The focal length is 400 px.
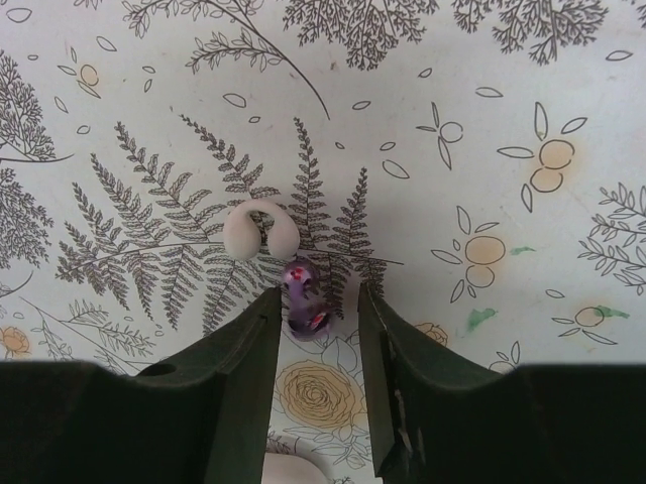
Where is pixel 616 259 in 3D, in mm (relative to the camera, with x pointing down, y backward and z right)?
(4, -126, 94)

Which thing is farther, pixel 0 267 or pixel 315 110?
pixel 0 267

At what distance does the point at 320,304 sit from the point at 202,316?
0.191 ft

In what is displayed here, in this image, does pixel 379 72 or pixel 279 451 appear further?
pixel 279 451

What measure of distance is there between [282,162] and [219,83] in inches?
1.34

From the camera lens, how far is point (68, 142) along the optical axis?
15.9 cm

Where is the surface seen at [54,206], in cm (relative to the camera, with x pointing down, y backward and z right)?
(-1.8, -17.4, -11.9)

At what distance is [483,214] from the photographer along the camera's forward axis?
0.130 meters

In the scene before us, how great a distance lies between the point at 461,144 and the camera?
0.406 ft

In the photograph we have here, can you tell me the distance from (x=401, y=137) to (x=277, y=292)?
0.067 metres

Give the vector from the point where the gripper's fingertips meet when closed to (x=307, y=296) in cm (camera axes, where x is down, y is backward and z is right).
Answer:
(0.0, -0.2, -0.5)

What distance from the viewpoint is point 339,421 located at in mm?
182

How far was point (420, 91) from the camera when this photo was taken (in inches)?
4.76

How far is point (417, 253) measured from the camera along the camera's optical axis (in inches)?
5.56

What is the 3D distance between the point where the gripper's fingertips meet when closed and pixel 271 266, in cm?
2.4

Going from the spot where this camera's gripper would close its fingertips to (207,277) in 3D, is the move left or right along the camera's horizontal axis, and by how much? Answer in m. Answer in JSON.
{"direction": "left", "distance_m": 0.048}

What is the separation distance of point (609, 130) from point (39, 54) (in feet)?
0.641

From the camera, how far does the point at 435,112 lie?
0.122 m

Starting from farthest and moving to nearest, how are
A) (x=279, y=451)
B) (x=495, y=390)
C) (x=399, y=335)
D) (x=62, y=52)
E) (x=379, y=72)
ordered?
1. (x=279, y=451)
2. (x=62, y=52)
3. (x=379, y=72)
4. (x=399, y=335)
5. (x=495, y=390)

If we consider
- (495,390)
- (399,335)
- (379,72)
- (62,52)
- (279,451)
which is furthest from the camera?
(279,451)

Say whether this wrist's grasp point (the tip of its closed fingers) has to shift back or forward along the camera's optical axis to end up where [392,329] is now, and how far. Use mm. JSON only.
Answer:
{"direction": "back", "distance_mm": 48}

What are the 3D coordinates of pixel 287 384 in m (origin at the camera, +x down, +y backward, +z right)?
(0.063, -0.181, -0.017)

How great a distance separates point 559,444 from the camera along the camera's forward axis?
0.030m

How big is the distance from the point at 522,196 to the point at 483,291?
36 mm

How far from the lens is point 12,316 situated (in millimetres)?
211

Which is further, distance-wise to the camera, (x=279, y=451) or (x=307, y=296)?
(x=279, y=451)
